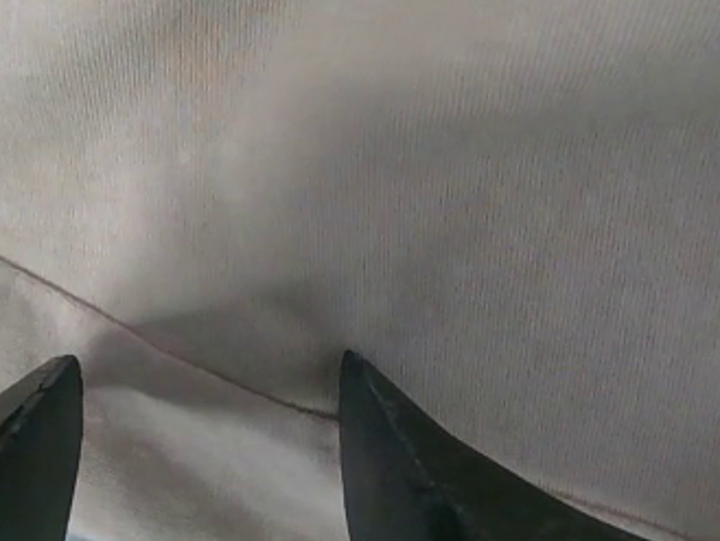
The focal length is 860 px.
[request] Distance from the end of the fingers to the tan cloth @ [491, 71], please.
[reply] roughly 2.7 inches
